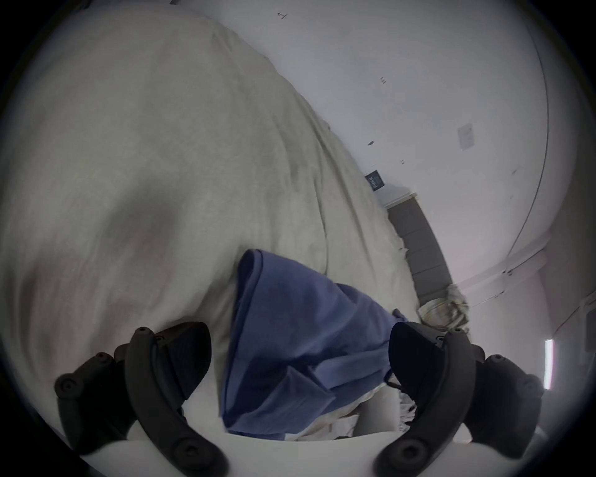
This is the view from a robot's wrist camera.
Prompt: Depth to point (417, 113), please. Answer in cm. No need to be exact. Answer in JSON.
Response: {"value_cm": 78}

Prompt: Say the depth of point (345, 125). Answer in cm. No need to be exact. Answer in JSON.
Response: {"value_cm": 93}

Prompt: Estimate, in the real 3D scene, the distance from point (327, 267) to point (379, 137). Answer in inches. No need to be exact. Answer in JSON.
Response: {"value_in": 45}

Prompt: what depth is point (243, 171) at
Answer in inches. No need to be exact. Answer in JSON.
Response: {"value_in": 6}

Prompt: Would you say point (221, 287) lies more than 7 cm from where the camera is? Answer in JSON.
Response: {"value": true}

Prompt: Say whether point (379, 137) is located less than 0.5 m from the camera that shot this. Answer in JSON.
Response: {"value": false}

